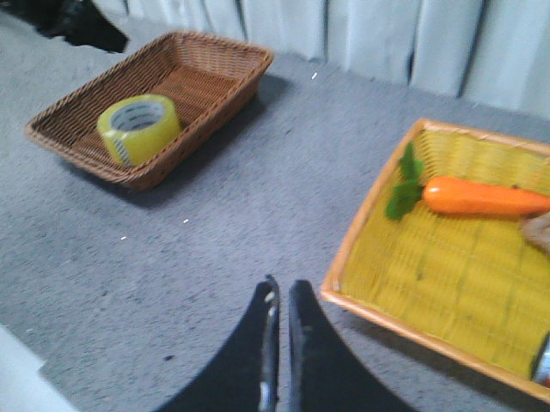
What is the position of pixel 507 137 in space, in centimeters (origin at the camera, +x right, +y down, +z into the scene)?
(26.4, -6.9, 49.0)

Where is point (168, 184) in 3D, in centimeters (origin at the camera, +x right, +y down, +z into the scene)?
(-15.5, -1.7, 59.4)

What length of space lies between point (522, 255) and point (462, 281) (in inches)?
3.00

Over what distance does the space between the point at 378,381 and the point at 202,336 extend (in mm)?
393

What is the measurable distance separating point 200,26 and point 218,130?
334 millimetres

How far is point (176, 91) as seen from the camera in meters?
0.737

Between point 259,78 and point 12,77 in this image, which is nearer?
point 259,78

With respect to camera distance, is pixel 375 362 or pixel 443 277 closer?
pixel 375 362

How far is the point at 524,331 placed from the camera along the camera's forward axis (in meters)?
0.395

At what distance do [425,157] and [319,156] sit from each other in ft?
0.484

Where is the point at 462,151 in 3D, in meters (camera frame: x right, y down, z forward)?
(0.224, -0.055, 0.514)

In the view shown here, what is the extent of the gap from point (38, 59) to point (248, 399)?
40.19 inches

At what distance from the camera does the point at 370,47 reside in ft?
2.206

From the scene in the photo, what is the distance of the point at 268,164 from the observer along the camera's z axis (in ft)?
1.980

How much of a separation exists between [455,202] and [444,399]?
0.206 meters

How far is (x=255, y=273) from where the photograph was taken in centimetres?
47.8

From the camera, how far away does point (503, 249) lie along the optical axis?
45.9 cm

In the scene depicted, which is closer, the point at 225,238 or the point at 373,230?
the point at 373,230

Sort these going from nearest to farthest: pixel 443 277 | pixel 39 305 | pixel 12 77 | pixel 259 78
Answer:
1. pixel 443 277
2. pixel 39 305
3. pixel 259 78
4. pixel 12 77

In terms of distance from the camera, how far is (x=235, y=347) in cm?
8.0

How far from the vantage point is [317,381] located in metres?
0.068

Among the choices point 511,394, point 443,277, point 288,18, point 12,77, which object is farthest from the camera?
point 12,77

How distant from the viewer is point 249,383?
0.068 meters
